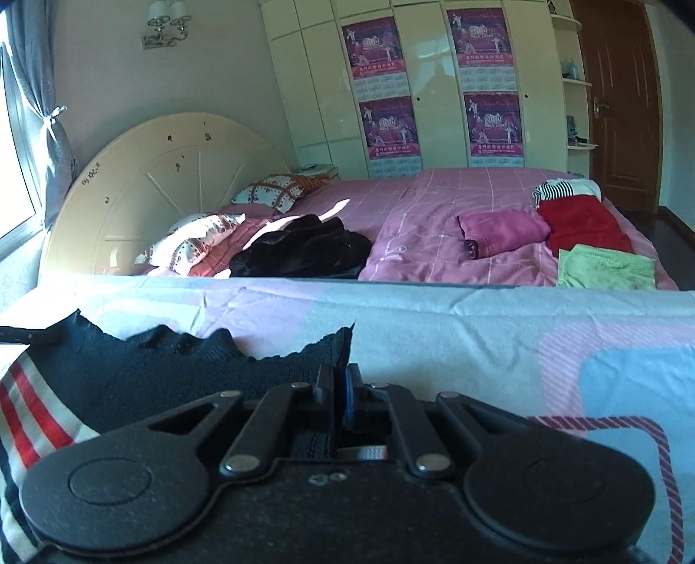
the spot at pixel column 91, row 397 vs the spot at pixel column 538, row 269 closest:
the spot at pixel column 91, row 397
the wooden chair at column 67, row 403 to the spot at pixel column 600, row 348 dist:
not found
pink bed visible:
true
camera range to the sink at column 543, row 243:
not in this picture
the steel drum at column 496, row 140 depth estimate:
can't see any steel drum
